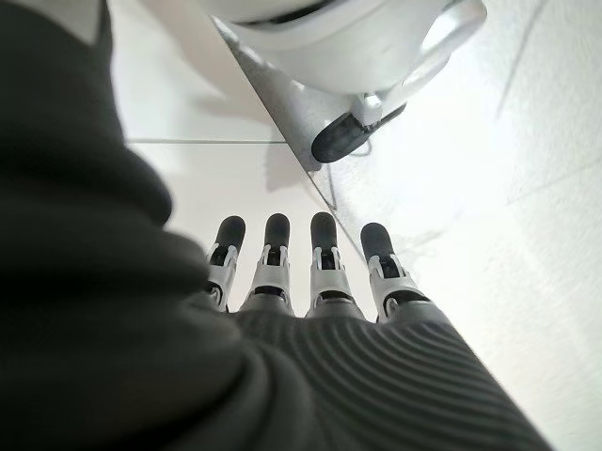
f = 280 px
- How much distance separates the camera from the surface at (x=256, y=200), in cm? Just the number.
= 29.9
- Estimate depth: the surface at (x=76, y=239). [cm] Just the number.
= 4.8
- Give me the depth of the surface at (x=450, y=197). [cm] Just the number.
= 48.5
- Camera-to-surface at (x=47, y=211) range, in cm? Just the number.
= 4.7
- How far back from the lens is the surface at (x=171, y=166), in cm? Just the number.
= 21.6
